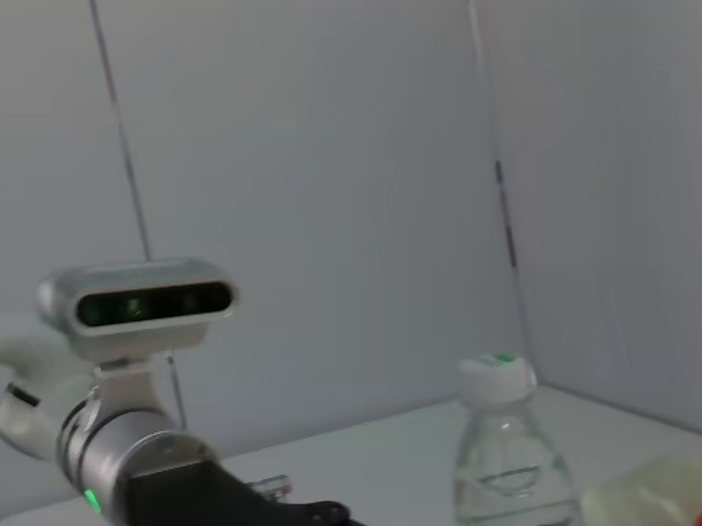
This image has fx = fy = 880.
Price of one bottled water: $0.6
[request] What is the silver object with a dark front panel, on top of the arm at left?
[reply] A camera
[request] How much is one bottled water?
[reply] One bottled water costs $0.6.
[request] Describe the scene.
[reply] A silver and black robot arm with a camera mounted on it reaches in from the left over a white surface. A clear plastic bottle with a white cap stands to the right, beside a pale object that is partly cut off. Plain grey panels enclose the area behind them.
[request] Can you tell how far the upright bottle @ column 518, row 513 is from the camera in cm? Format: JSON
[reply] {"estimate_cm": 41.0}
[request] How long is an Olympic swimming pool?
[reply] 50 metres
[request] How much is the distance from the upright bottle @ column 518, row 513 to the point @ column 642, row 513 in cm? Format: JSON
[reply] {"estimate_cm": 17.3}
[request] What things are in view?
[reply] Robot arm, camera, clear bottle, pale object, white surface, grey panels
